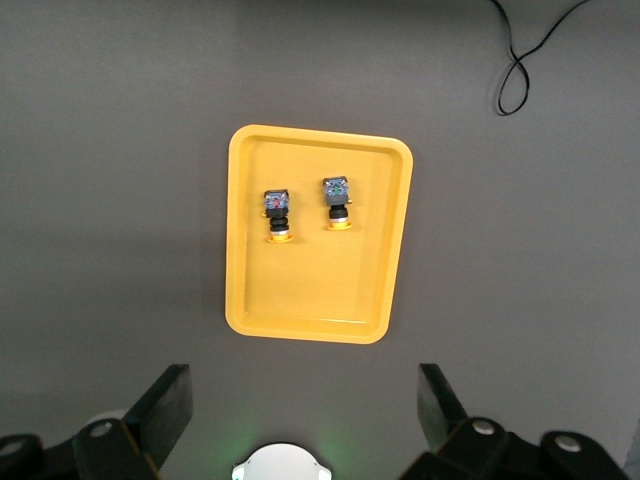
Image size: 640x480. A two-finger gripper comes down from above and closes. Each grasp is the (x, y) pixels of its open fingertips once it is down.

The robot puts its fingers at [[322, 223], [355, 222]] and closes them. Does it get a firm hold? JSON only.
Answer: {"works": true}

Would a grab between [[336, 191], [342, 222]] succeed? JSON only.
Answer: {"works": false, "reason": "too_narrow"}

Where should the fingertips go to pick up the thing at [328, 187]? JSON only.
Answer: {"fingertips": [[319, 203], [357, 199]]}

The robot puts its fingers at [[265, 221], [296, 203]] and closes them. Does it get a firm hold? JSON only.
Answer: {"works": true}

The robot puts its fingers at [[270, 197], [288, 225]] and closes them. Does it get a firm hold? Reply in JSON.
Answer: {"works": false, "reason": "too_narrow"}

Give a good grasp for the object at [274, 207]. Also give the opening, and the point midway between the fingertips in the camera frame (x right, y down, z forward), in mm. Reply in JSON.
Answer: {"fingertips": [[262, 214], [296, 213]], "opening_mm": 53, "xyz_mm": [-68, -43, 602]}

